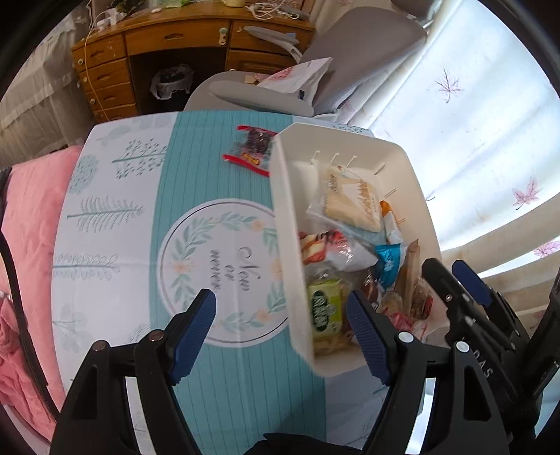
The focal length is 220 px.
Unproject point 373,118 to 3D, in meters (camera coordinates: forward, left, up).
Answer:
(0.453, -0.245, 0.304)

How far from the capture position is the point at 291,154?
0.34 meters

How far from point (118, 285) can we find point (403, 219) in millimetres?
476

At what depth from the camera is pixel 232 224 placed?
302mm

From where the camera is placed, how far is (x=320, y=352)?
0.24m

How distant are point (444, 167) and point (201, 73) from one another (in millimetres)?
1480

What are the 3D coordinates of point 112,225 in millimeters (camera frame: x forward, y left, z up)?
(255, 251, 17)

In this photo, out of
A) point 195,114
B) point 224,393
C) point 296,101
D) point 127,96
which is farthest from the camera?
point 127,96

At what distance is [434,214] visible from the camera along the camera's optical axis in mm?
323

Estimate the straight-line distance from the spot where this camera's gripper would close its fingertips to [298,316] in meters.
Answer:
0.11

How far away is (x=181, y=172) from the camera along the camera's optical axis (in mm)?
307

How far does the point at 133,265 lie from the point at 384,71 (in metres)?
0.61

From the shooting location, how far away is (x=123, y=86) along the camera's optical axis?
691 mm

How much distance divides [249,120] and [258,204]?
18.7 cm

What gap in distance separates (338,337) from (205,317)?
190 mm

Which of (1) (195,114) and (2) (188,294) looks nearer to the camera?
(2) (188,294)

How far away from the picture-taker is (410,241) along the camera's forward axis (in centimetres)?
33.5

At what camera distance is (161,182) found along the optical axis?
0.29 metres

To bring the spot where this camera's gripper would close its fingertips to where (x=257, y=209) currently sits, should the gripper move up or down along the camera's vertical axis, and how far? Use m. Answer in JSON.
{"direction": "up", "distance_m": 0.076}

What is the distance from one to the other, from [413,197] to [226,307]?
349 millimetres

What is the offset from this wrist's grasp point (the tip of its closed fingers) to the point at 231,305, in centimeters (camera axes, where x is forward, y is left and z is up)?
(13.7, 6.1, -5.4)

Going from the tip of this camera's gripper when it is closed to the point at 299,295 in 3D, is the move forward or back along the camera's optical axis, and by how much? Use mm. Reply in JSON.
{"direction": "forward", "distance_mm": 83}

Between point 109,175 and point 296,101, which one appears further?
point 296,101

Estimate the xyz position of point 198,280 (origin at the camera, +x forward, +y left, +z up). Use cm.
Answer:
(26.7, 10.6, -5.7)

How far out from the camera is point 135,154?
0.30 meters

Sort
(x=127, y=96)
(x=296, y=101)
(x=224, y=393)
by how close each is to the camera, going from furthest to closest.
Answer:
(x=127, y=96), (x=296, y=101), (x=224, y=393)

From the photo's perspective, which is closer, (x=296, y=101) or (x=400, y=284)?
(x=400, y=284)
